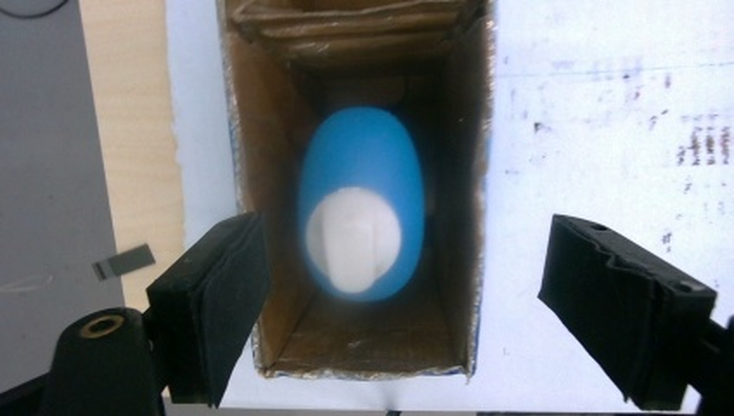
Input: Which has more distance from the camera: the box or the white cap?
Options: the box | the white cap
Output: the box
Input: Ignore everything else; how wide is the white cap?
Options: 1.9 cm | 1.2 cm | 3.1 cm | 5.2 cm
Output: 3.1 cm
